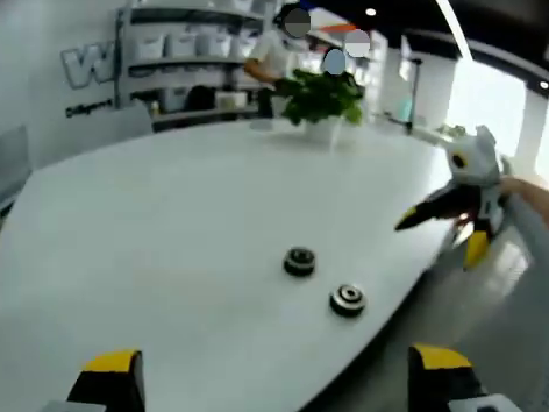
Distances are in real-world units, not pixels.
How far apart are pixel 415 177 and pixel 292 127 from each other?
2.318 ft

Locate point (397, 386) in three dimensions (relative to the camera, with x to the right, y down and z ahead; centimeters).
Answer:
(11.2, 15.7, 15.7)

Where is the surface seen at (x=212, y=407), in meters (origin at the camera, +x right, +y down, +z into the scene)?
(-0.052, 0.166, 0.151)

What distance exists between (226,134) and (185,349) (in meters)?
0.99

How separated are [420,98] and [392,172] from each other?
4.61 metres

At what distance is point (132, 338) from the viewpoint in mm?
207

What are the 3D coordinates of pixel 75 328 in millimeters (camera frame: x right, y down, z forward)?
(-249, 142, 203)

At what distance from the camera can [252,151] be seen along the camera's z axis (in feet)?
2.60

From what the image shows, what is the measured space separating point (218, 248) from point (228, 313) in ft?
0.40

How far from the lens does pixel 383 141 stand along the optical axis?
98.2 centimetres

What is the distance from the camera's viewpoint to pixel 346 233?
14.83 inches

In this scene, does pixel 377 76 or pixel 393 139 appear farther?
pixel 377 76

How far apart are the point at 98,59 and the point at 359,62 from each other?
3.18m

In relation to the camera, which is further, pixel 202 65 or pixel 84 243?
pixel 202 65

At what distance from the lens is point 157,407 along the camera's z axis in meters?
0.14

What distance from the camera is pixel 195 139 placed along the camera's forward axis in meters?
1.03

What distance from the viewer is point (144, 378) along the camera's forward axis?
0.17 metres

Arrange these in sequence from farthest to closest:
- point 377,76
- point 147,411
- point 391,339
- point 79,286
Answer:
1. point 377,76
2. point 79,286
3. point 391,339
4. point 147,411

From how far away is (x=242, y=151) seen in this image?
79.6cm

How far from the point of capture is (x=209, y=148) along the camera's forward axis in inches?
33.86

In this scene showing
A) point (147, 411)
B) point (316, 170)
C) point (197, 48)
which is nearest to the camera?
point (147, 411)

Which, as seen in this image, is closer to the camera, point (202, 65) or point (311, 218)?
point (311, 218)

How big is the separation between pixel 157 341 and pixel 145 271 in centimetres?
12.1
